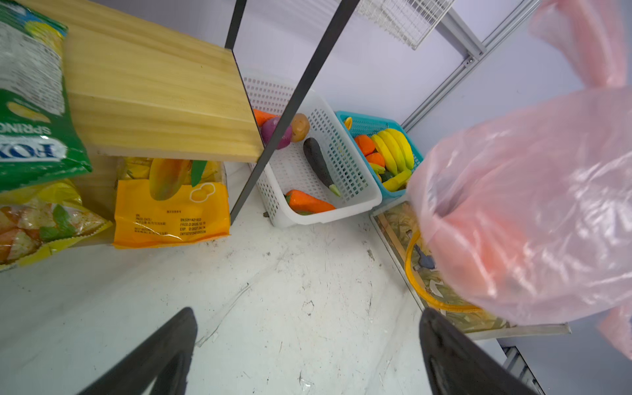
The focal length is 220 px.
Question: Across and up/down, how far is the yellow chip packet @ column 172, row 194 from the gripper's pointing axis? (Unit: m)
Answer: Shift 0.177 meters left and 0.042 meters down.

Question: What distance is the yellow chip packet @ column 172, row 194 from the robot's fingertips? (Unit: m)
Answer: 0.271 meters, roughly.

